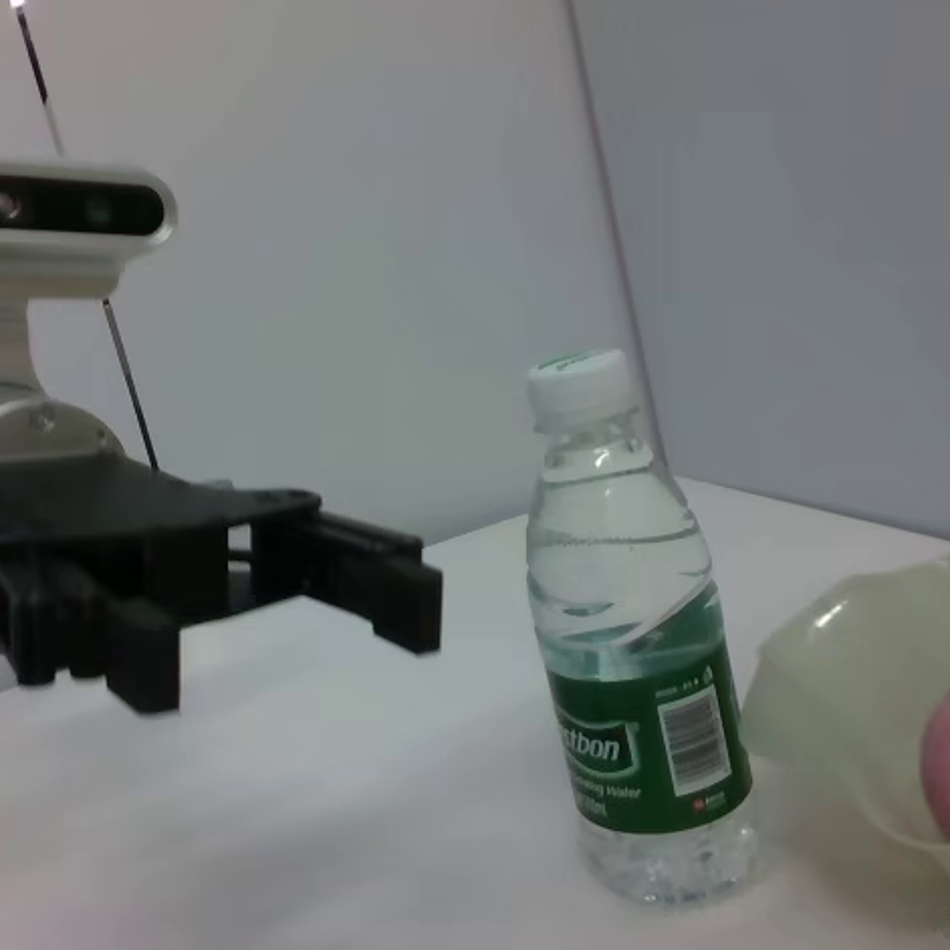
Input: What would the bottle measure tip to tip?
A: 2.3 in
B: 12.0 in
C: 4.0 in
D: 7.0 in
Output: D
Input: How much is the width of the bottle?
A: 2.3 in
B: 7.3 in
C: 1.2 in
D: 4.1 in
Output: A
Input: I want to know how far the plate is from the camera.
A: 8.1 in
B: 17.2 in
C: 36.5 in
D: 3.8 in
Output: B
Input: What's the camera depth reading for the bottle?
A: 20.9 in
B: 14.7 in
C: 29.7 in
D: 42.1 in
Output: B
